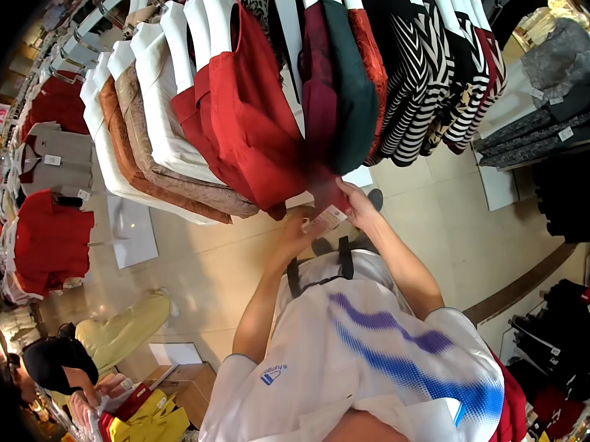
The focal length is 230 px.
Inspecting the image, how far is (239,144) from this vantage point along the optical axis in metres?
0.233

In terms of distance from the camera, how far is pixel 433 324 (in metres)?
0.264

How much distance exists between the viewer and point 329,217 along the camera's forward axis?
45.9 centimetres

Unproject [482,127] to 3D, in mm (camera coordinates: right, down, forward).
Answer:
(1622, -844, 1354)

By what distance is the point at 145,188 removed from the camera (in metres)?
0.358

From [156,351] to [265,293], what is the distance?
1.999 meters

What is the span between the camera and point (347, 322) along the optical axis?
0.311 m

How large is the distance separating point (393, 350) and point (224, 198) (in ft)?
1.546

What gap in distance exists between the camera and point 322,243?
4.336 feet

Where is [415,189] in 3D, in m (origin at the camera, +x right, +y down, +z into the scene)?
(0.840, -0.228, 1.414)

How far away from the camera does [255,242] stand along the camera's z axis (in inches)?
47.92

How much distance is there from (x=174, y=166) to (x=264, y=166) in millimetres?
153

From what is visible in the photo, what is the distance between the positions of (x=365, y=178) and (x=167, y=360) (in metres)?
2.245

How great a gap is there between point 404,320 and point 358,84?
1.140 feet

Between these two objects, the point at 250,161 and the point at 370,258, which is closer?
the point at 250,161

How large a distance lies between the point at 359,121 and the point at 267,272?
12.17 inches

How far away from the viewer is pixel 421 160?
1372mm

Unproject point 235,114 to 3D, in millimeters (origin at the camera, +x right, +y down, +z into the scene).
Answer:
(-65, -112, 215)

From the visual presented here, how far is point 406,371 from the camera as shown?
0.184 m
